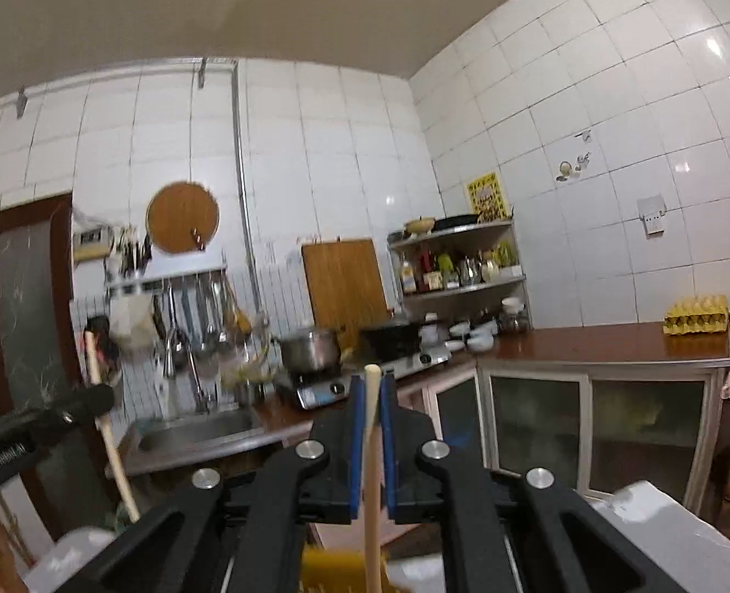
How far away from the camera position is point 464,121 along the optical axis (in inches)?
76.18

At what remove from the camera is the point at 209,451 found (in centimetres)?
87.6

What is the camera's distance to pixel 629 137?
3.543 ft

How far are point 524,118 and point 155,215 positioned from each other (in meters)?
1.992

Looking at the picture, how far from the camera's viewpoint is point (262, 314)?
151.0 cm

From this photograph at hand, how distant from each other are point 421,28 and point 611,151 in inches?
54.77

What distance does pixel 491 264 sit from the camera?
1.773 metres

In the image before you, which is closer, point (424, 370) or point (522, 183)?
point (424, 370)

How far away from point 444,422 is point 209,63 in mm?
2295

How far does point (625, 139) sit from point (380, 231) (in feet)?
4.826

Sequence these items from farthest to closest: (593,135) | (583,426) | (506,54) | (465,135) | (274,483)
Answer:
(465,135), (506,54), (593,135), (583,426), (274,483)

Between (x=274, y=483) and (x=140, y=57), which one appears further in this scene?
(x=140, y=57)

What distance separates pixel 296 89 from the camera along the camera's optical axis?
179.9 centimetres

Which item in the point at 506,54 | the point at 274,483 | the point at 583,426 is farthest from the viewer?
the point at 506,54

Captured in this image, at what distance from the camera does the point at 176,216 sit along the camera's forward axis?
1.398m

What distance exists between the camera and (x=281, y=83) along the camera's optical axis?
174.9 centimetres

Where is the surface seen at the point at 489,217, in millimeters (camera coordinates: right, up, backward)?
(764, 486, -1939)

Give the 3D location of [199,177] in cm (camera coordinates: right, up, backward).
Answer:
(-83.6, 60.0, -148.7)

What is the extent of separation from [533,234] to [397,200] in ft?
2.818

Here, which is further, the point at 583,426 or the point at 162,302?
the point at 162,302

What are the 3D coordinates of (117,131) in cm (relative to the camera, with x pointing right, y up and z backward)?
(-129.6, 85.9, -125.8)

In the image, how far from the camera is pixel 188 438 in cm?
98.6

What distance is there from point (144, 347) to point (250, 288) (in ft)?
1.957
